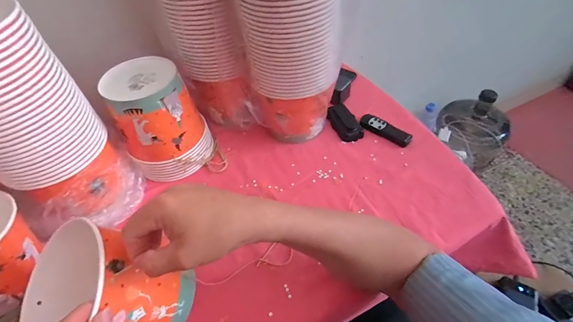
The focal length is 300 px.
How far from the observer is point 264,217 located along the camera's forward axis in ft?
0.984

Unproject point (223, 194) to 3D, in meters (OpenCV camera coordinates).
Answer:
(-0.063, 0.033, 0.294)

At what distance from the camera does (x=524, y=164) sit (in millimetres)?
1537

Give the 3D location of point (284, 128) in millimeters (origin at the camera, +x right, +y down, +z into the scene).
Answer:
(-5, -68, 625)

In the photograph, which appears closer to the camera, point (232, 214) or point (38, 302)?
point (232, 214)

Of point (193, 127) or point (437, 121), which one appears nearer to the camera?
point (193, 127)

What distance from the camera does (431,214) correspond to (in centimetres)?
52.4

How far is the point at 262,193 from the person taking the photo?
0.573 meters

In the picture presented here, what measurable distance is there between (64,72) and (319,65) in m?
0.397

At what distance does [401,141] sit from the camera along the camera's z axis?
63.2cm

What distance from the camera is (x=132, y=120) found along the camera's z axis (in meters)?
0.505

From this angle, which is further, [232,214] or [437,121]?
[437,121]

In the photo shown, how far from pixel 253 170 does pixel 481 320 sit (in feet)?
1.397

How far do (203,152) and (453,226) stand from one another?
1.599 feet

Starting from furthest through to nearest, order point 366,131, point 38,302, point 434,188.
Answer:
point 366,131, point 434,188, point 38,302

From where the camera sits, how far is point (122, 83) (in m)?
0.513

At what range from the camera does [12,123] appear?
0.419m

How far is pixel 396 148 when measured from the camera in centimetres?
63.1

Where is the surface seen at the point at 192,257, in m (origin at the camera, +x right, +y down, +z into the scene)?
(-0.086, 0.089, 0.274)

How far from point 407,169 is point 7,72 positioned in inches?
25.75

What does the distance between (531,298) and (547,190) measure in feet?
3.886

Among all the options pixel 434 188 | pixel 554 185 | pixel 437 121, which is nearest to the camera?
pixel 434 188

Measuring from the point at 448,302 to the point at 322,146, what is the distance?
38.0cm
